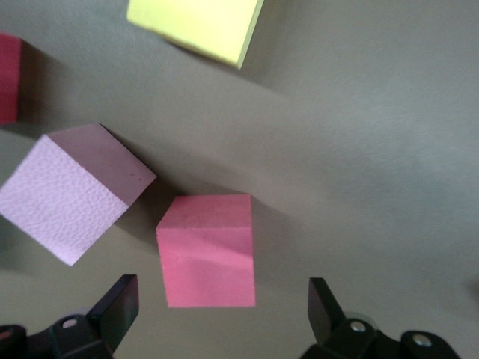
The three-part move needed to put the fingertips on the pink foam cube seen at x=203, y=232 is 1.3cm left, 3.1cm up and 1.6cm forward.
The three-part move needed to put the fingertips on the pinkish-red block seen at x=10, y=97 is 15.6cm left, 11.9cm up and 5.4cm forward.
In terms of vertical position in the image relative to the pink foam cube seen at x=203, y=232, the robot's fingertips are further down.
